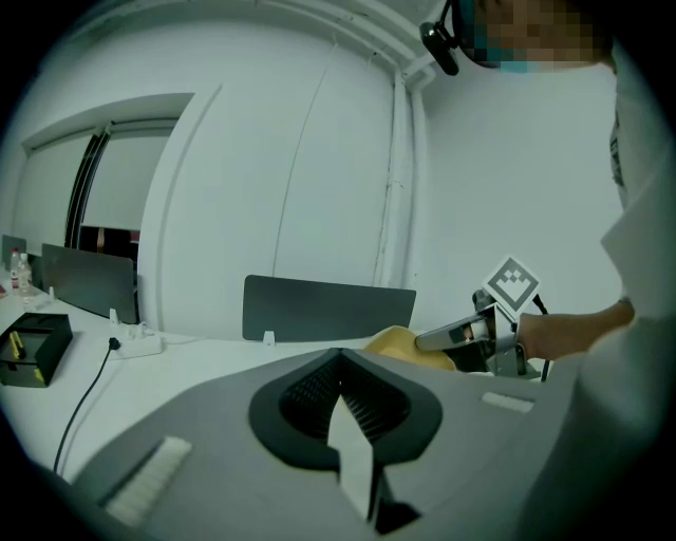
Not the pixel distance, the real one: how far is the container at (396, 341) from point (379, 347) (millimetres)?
31 mm
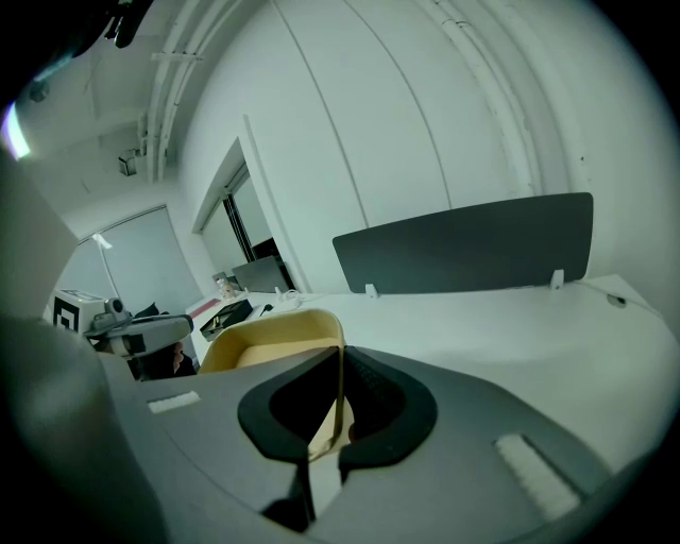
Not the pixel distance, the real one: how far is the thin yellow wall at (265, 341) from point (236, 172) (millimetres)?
1507 mm
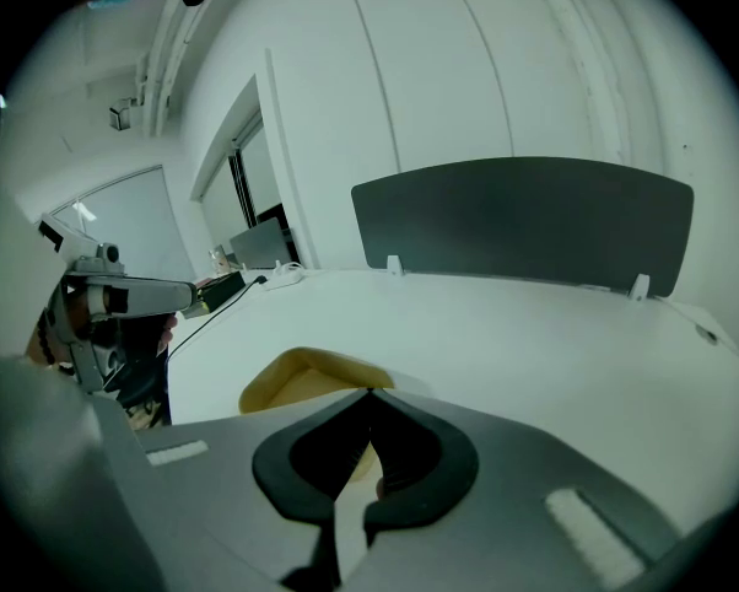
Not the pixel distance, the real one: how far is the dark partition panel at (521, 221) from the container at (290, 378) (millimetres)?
483 mm
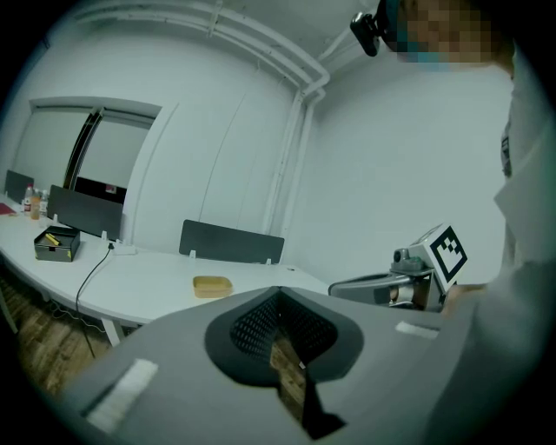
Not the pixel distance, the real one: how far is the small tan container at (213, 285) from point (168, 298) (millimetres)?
217 mm
